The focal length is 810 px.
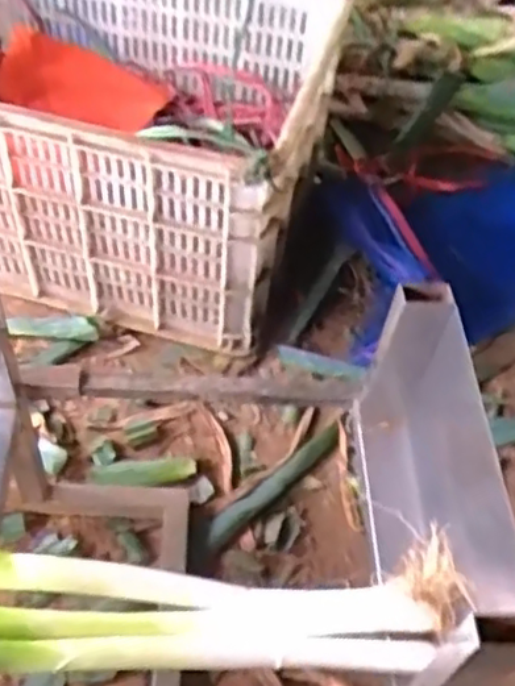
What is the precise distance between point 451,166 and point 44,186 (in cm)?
60.3

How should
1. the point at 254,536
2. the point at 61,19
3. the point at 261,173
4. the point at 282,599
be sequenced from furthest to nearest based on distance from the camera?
the point at 61,19
the point at 254,536
the point at 261,173
the point at 282,599

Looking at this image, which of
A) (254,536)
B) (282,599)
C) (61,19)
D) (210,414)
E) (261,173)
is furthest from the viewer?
(61,19)

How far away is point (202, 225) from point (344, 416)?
0.898ft

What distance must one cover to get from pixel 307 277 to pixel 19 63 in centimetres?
51.0

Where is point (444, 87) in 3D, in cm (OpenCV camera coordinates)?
(25.7, -35.2, 117.1)

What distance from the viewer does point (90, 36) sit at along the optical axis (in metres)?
1.10

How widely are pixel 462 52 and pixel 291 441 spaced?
2.014 ft

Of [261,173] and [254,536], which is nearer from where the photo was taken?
[261,173]

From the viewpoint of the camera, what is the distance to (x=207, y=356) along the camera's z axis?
3.313ft

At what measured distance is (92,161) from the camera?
2.753 ft

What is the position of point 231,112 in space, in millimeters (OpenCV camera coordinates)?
(-35, -298, 1078)

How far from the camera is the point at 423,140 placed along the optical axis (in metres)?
1.22

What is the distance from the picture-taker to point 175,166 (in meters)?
0.81

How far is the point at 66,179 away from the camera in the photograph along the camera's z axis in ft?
2.94

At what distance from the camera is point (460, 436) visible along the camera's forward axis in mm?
678

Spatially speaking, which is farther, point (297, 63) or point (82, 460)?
point (297, 63)

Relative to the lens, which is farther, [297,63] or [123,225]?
[297,63]

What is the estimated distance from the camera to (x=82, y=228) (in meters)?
0.92

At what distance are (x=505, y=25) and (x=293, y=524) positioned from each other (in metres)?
0.78

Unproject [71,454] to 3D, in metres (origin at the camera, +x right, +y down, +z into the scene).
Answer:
(-0.214, 0.129, 0.921)

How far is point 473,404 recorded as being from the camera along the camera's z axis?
0.68 metres

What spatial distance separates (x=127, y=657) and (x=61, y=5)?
0.87m
